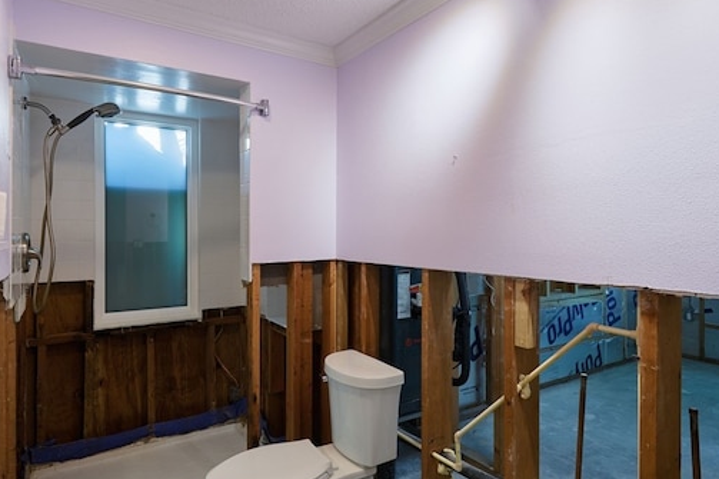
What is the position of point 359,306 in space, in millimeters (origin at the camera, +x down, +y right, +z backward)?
(361, -2, -2336)

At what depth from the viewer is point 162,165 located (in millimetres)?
3004

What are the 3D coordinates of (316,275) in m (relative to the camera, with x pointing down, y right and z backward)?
(0.21, -0.26, -2.54)

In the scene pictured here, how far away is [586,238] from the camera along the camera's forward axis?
1296 mm

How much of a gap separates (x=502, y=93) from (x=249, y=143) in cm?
126

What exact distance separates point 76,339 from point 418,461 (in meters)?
2.31

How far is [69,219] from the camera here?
2683 millimetres

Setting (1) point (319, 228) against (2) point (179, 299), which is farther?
(2) point (179, 299)

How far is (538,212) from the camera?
1417mm

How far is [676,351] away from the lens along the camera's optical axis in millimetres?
1217

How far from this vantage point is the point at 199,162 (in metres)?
3.11

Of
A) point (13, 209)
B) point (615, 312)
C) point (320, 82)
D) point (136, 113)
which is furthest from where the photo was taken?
point (615, 312)

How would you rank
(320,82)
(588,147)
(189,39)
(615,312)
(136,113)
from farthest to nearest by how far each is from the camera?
1. (615,312)
2. (136,113)
3. (320,82)
4. (189,39)
5. (588,147)

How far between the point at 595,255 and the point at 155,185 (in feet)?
9.10

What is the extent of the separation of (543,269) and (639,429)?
50cm

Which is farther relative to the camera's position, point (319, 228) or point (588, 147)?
point (319, 228)

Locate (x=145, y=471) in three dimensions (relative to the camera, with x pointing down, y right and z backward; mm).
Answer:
(1352, -1257, -2526)

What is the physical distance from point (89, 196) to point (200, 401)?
159cm

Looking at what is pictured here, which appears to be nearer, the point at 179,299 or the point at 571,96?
the point at 571,96

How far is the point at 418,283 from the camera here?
2.99 metres

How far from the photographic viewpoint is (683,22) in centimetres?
108

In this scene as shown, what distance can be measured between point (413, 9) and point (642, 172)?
1201mm

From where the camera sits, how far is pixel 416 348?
10.0 ft
